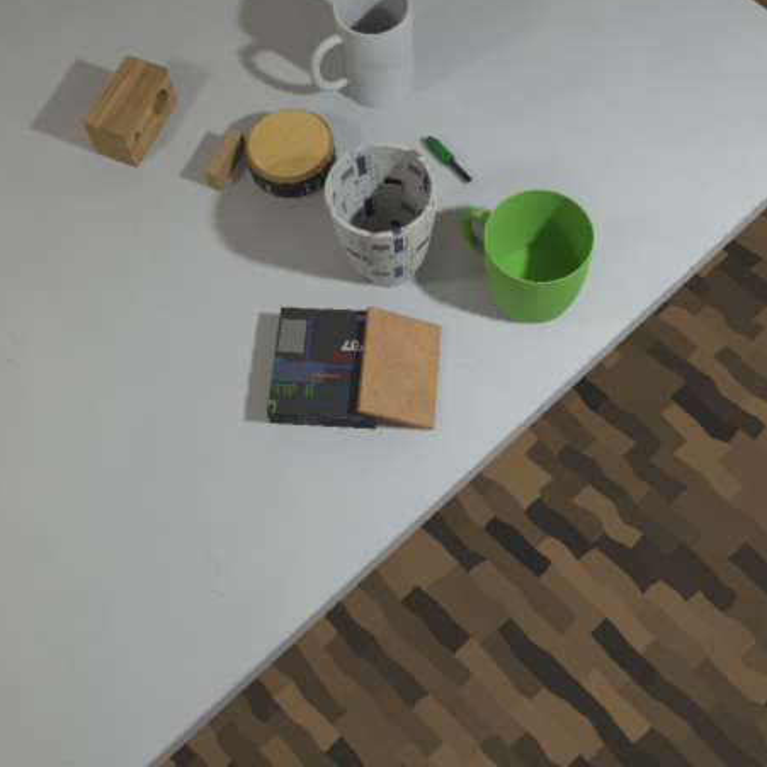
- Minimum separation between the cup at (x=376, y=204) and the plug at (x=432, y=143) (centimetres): 7.0 centimetres
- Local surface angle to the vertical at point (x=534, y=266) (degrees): 90°
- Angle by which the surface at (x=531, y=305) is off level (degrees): 86°
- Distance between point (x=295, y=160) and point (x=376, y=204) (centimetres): 9.2 centimetres
